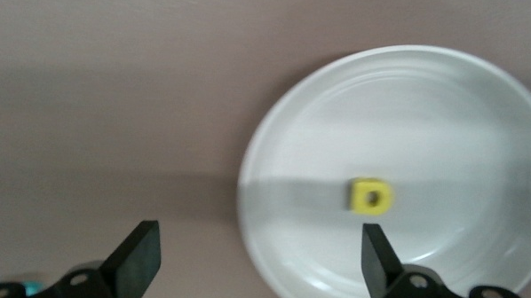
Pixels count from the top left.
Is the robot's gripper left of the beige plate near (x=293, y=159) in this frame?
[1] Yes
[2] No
[1]
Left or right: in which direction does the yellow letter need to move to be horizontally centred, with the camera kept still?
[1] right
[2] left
[2]
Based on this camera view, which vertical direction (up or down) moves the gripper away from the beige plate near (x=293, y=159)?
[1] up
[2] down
[2]
